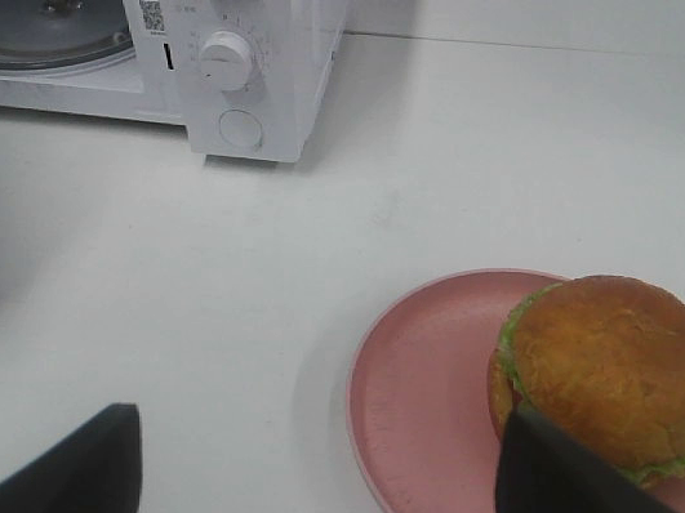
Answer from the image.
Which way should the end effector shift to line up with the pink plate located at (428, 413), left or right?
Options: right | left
right

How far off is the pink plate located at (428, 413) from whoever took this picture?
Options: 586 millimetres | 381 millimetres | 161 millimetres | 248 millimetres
381 millimetres

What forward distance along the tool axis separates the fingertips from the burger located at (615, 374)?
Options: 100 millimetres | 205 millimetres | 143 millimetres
143 millimetres

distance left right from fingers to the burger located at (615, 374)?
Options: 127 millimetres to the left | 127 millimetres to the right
127 millimetres to the right

